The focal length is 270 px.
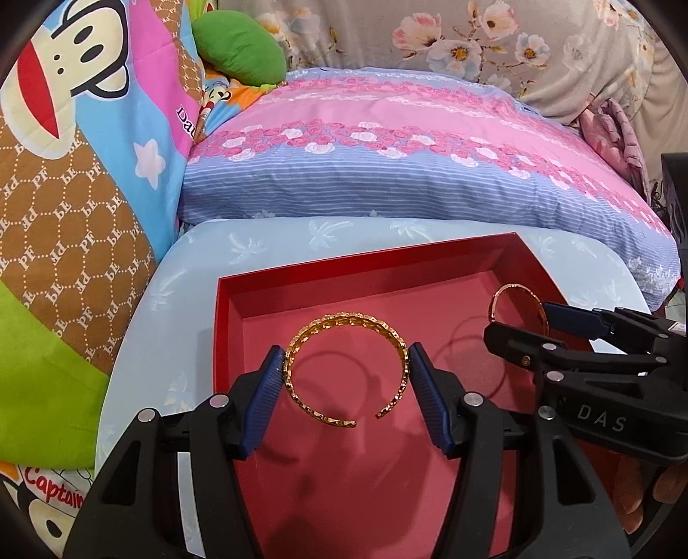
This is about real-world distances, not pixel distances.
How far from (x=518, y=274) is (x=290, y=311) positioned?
199 mm

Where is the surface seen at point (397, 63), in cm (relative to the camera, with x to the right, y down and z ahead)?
(20.0, -80.6, 72.9)

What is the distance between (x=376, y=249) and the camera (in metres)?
0.25

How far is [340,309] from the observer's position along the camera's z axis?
201 millimetres

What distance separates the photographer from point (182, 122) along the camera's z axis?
282 millimetres

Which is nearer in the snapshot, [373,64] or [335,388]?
[335,388]

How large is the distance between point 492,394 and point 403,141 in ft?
1.09

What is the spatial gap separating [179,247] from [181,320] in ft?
0.34

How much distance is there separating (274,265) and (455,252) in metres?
0.15

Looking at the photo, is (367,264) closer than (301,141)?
Yes

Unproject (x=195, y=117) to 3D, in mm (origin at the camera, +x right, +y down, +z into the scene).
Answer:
(-236, -258, 313)

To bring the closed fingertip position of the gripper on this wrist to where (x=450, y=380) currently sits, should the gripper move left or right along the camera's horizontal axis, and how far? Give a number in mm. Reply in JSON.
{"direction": "right", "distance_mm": 37}

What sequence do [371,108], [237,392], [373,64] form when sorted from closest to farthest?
1. [237,392]
2. [371,108]
3. [373,64]

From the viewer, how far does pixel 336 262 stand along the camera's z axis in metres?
0.17

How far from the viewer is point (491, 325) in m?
0.13

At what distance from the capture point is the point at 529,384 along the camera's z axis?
156 mm

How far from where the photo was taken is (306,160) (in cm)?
29.0

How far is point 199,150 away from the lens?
12.77 inches

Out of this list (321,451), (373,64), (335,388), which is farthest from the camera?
(373,64)

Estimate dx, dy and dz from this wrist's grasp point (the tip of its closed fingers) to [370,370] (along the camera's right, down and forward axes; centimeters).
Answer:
(1.8, 2.7, 4.1)

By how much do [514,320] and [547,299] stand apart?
0.04m

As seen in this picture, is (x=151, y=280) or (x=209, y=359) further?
(x=151, y=280)

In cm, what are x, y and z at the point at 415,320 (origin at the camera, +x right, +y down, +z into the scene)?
(5.4, 3.1, 19.5)

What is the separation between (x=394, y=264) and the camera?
18.6cm

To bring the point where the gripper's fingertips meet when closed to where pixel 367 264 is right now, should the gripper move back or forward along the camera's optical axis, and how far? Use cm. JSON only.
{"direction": "forward", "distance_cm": 5.0}

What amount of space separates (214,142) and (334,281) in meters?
0.33

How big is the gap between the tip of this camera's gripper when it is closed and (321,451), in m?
0.07
